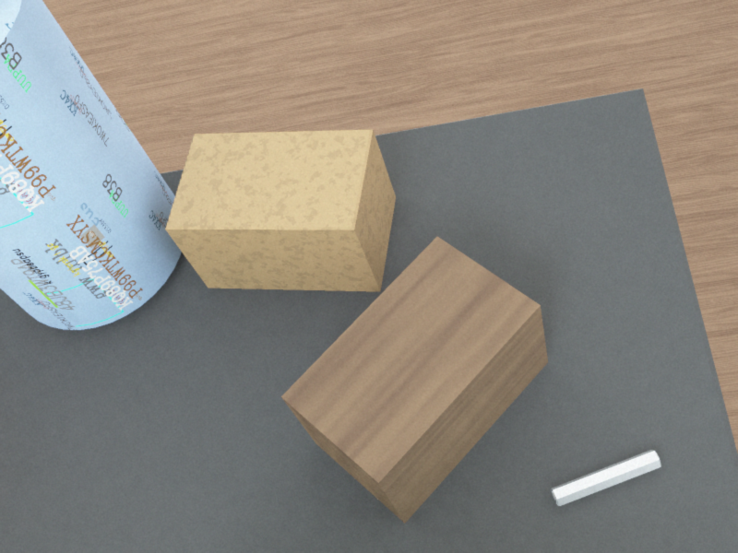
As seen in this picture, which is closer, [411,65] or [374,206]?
[374,206]

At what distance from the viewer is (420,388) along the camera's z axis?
276 millimetres

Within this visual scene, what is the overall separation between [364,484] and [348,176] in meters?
0.103

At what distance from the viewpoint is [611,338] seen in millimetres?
314

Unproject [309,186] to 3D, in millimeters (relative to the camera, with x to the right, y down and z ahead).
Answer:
(-20, -31, 320)

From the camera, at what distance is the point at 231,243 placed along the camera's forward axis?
1.076 feet

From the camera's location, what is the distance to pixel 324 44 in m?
1.706

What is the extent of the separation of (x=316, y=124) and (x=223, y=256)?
1298 millimetres

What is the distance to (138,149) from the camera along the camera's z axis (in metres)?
0.339

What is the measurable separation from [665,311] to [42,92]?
0.211 m

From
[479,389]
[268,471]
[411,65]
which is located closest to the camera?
[479,389]

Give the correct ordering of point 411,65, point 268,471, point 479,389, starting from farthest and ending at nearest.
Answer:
point 411,65, point 268,471, point 479,389

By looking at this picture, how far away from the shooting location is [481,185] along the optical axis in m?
0.358

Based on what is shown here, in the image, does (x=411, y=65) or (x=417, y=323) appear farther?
(x=411, y=65)

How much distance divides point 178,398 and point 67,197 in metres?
0.084

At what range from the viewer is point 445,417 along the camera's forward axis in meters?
0.274

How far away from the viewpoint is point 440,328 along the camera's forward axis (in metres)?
0.285

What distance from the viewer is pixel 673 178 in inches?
55.01

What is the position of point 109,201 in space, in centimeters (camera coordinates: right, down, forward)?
(-8.8, -2.6, 31.8)

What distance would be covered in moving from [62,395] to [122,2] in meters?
1.703

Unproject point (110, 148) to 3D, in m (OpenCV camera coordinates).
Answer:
(-0.087, -0.043, 0.314)

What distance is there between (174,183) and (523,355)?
17.6 cm

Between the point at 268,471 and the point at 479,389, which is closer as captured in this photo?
the point at 479,389
